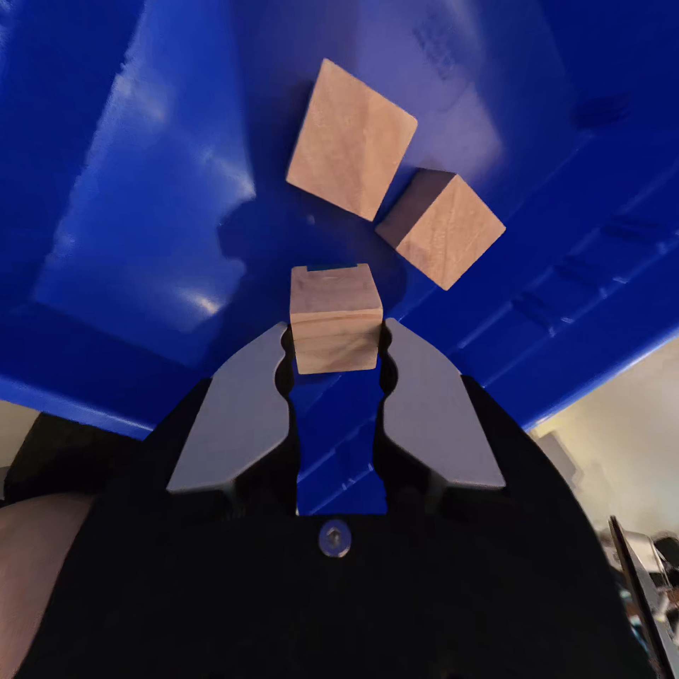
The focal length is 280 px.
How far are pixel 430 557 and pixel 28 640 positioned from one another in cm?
27.0

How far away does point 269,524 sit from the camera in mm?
52

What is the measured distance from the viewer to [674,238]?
0.108 m

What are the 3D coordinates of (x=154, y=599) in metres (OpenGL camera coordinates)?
(-0.028, -0.039, -0.043)

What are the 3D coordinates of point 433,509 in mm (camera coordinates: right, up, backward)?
(22, -40, -66)

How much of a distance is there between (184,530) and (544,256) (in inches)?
6.99

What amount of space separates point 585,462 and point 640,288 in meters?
0.482

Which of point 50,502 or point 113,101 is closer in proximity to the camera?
point 113,101

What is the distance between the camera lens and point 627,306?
0.111 metres

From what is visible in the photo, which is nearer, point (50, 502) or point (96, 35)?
point (96, 35)

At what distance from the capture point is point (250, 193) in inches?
5.69

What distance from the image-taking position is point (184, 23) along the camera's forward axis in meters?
0.109

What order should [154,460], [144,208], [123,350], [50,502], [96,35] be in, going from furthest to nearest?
[50,502], [123,350], [144,208], [96,35], [154,460]

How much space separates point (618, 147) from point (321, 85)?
14.8cm

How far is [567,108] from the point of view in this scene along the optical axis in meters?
0.144

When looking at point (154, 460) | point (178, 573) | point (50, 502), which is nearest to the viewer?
point (178, 573)

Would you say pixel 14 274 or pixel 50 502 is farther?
pixel 50 502

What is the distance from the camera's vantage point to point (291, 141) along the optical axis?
0.444 ft

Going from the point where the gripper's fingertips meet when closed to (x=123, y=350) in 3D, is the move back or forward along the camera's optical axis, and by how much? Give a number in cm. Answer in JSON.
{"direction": "forward", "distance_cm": 3.2}

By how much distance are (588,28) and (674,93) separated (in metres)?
0.043

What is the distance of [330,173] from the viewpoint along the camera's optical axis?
110 millimetres

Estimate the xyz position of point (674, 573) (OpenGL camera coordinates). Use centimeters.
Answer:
(109.2, -76.0, -92.7)

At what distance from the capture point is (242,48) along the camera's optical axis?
115mm

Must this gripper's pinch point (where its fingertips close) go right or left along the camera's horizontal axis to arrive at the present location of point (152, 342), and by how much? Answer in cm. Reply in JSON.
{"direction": "left", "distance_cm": 12.0}

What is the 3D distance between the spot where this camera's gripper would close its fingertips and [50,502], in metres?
0.269

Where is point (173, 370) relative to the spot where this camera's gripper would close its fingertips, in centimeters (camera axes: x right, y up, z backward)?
(-11.1, -2.7, -4.6)

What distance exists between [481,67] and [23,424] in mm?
357
